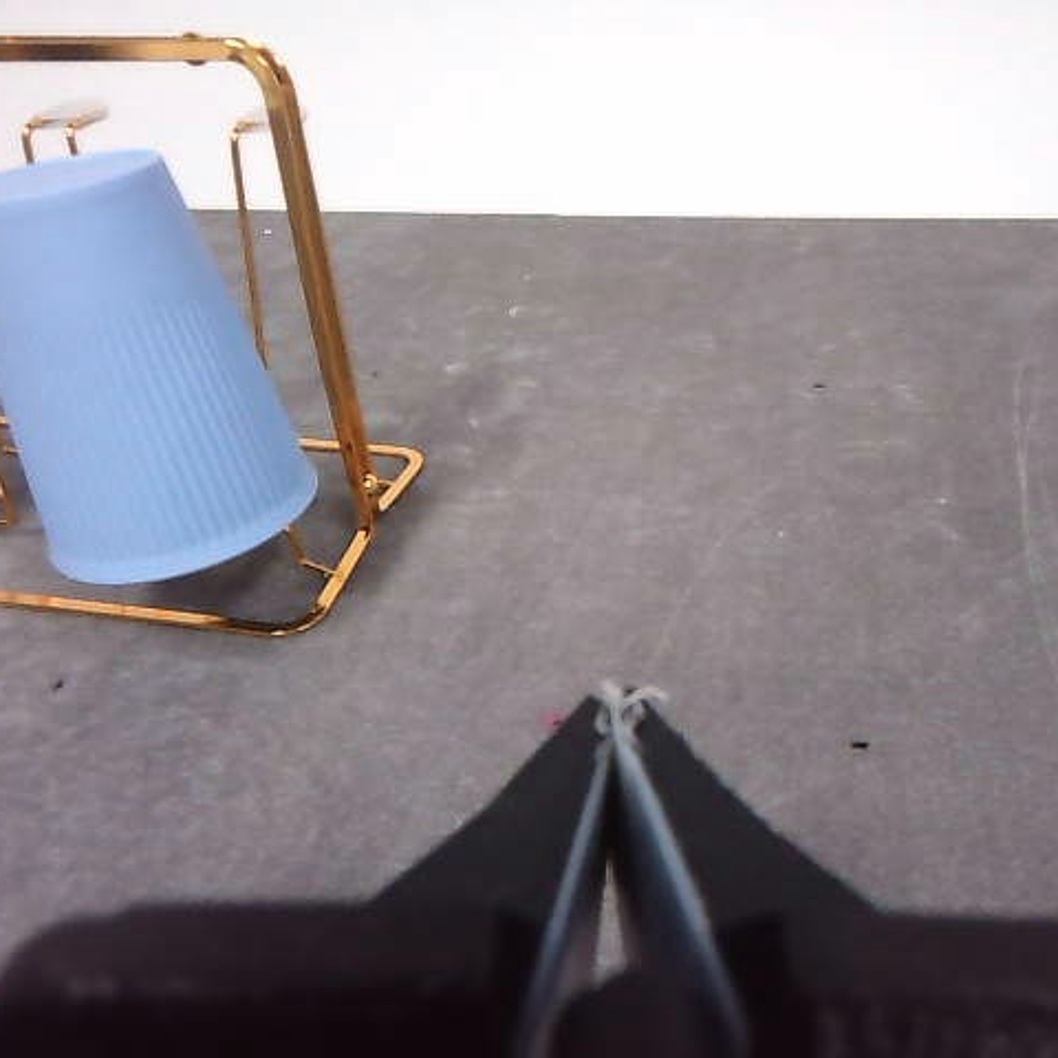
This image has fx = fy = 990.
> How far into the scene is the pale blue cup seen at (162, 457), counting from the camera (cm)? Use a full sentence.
The depth at the pale blue cup seen at (162, 457) is 27.8 centimeters.
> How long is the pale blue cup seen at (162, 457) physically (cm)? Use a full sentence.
Measured end to end, the pale blue cup seen at (162, 457) is approximately 11.7 centimeters.
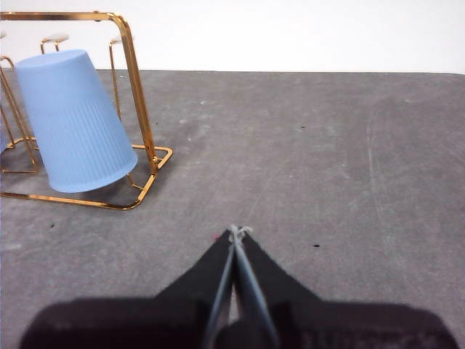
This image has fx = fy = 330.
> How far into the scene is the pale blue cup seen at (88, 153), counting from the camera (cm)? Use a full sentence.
The depth at the pale blue cup seen at (88, 153) is 27.8 centimeters.
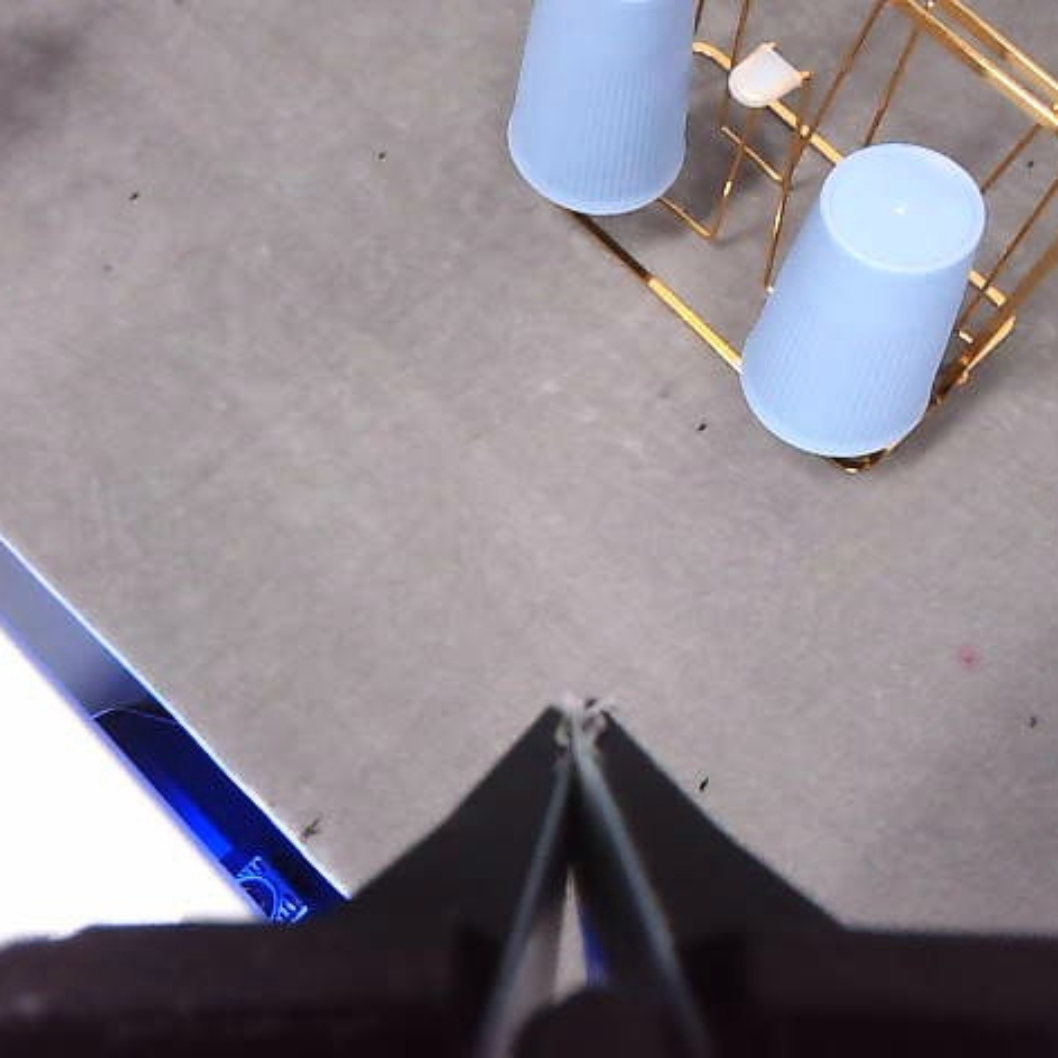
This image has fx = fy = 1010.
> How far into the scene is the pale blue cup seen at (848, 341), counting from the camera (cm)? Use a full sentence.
The depth at the pale blue cup seen at (848, 341) is 37.2 centimeters.
